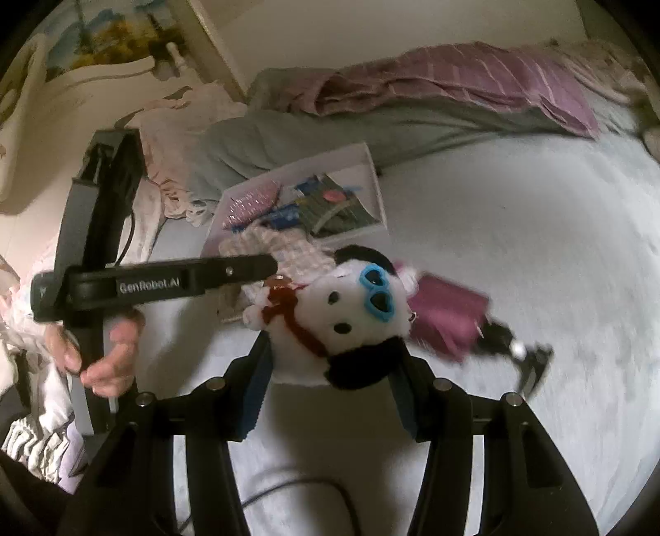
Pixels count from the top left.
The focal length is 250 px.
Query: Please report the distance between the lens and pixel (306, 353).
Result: Roughly 10.0 centimetres from the viewpoint.
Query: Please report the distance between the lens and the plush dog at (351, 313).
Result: Roughly 9.6 centimetres from the viewpoint.
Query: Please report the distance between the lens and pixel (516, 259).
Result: Roughly 19.5 centimetres from the viewpoint.
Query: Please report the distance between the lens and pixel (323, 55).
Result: Roughly 84.1 centimetres from the viewpoint.
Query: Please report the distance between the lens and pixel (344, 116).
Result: Roughly 35.7 centimetres from the viewpoint.
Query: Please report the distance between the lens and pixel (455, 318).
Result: Roughly 14.8 centimetres from the viewpoint.
